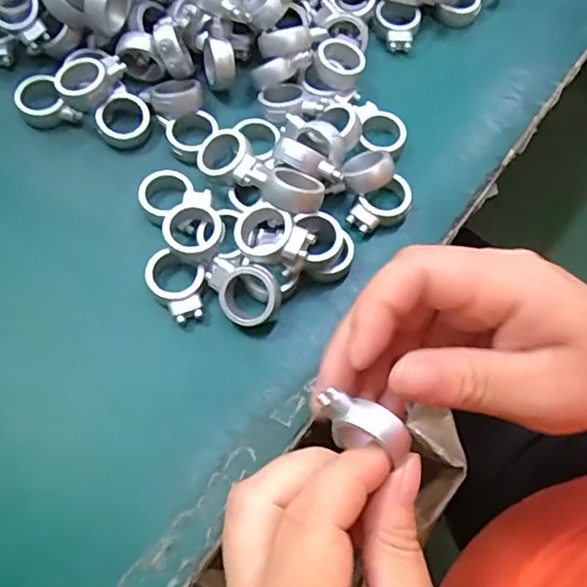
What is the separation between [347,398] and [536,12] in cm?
28.3

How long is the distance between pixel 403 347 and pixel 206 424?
0.285 ft

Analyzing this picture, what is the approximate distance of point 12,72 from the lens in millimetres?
309

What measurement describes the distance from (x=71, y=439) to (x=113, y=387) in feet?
0.087

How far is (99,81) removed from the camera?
28.5cm

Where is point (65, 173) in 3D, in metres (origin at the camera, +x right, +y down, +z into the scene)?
(-0.112, -0.059, 0.287)

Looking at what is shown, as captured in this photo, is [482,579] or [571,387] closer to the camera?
[571,387]

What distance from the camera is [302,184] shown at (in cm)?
26.4

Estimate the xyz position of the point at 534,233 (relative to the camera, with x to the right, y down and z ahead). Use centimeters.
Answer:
(48.0, -12.1, 116.9)

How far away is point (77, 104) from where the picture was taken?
28.5cm

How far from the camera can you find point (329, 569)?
163mm

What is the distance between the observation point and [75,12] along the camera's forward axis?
28.9 centimetres

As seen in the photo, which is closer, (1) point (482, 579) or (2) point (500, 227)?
(1) point (482, 579)

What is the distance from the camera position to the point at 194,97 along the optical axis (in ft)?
0.964

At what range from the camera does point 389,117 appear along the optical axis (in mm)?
301

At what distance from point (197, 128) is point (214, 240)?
0.253 feet

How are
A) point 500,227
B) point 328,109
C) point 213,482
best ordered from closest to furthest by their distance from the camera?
point 213,482 < point 328,109 < point 500,227

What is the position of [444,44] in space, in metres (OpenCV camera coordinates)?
(0.087, -0.142, 0.335)

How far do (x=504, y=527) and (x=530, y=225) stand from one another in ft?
3.127

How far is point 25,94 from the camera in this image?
0.297 m

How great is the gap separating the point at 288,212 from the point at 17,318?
129 mm

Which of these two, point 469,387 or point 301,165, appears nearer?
point 469,387

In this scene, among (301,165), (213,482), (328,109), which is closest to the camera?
(213,482)
